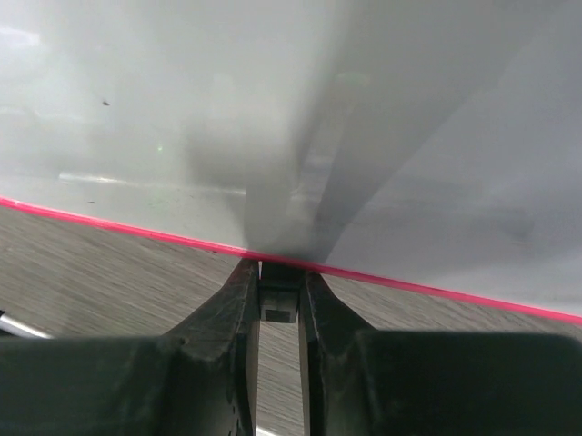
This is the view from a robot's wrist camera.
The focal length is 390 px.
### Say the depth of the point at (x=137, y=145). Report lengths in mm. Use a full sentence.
Relative to the camera, the point at (x=137, y=145) sits at a depth of 148 mm.

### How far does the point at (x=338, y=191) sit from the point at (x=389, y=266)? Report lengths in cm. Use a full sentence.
The estimated distance from the point at (x=338, y=191) to the point at (x=389, y=266) is 3.8 cm.

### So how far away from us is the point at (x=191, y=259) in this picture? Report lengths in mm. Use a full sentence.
Relative to the camera, the point at (x=191, y=259) sits at a depth of 178 mm.

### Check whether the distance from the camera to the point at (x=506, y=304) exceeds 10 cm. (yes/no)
yes

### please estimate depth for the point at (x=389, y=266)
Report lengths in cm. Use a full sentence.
The camera is separated from the point at (x=389, y=266) by 15.9 cm.

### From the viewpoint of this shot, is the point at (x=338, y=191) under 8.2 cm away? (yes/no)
no

